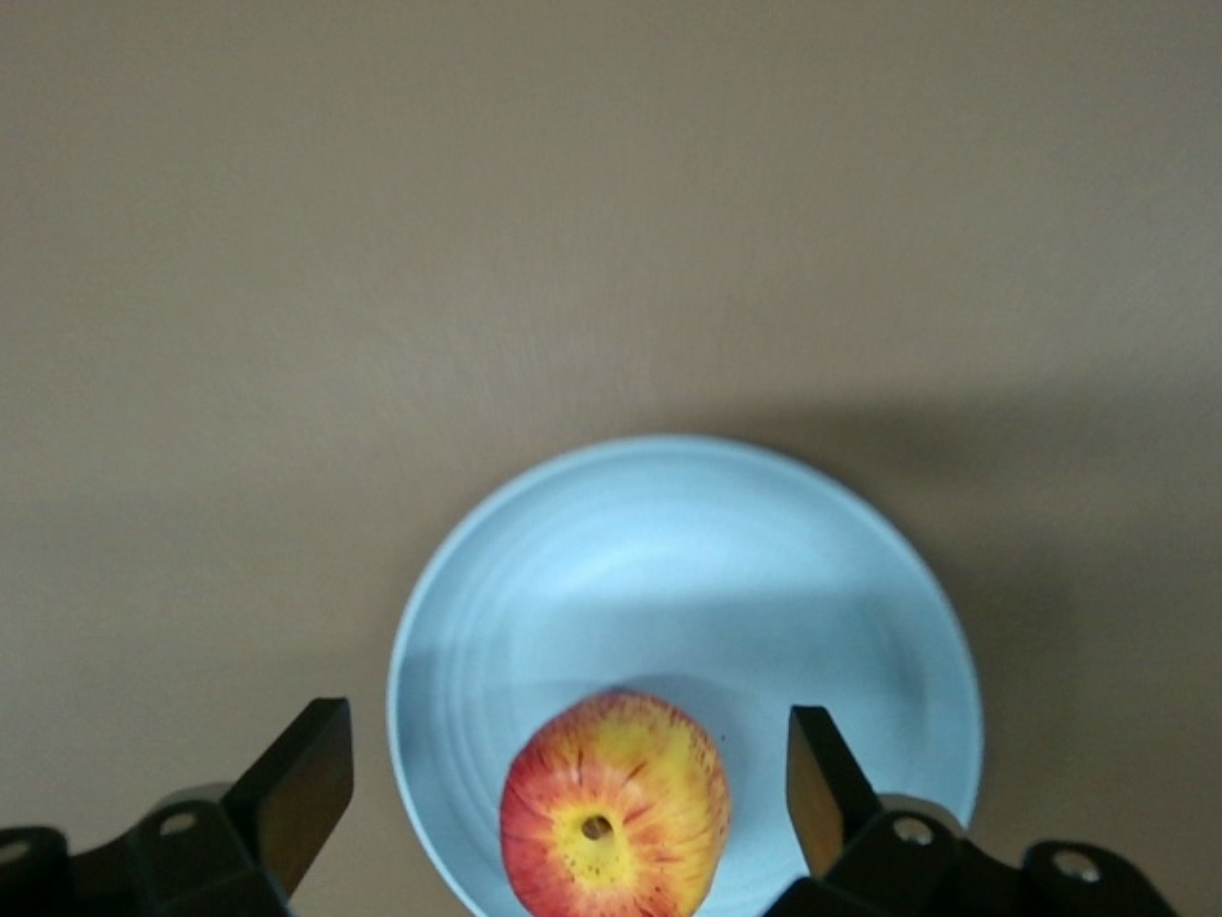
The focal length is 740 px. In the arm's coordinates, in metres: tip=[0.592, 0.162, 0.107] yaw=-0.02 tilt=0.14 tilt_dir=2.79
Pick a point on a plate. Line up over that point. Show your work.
Plate: at (671, 556)
Going straight down, the gripper lands at: (629, 624)
Gap right in the picture ≈ 0.015 m
Gap up in the picture ≈ 0.025 m
Picture right, in the arm's axes = (cos(yaw), sin(yaw)) = (cos(-0.02), sin(-0.02)) = (1.000, -0.020)
Picture up, in the arm's axes = (-sin(yaw), cos(yaw)) = (0.020, 1.000)
Move = gap right × picture right + gap up × picture up = 0.015 × (1.000, -0.020) + 0.025 × (0.020, 1.000) = (0.015, 0.025) m
New position = tip + move = (0.592, 0.162) + (0.015, 0.025) = (0.607, 0.187) m
Distance to move = √(0.015² + 0.025²) = 0.029 m
Lined up to begin with (within 0.02 m)? 0.029 ≥ 0.02, so no
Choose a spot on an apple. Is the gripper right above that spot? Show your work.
Apple: at (615, 809)
Going straight down, the gripper lands at: (629, 624)
Gap right in the picture ≈ 0.002 m
Gap up in the picture ≈ -0.040 m
Picture right, in the arm's axes = (cos(yaw), sin(yaw)) = (cos(-0.02), sin(-0.02)) = (1.000, -0.020)
Picture up, in the arm's axes = (-sin(yaw), cos(yaw)) = (0.020, 1.000)
Move = gap right × picture right + gap up × picture up = 0.002 × (1.000, -0.020) + (-0.040) × (0.020, 1.000) = (0.001, -0.040) m
New position = tip + move = (0.592, 0.162) + (0.001, -0.040) = (0.593, 0.122) m
Distance to move = √(0.001² + (-0.040)²) = 0.040 m
Lined up (within 0.02 m)? 0.040 ≥ 0.02, so no
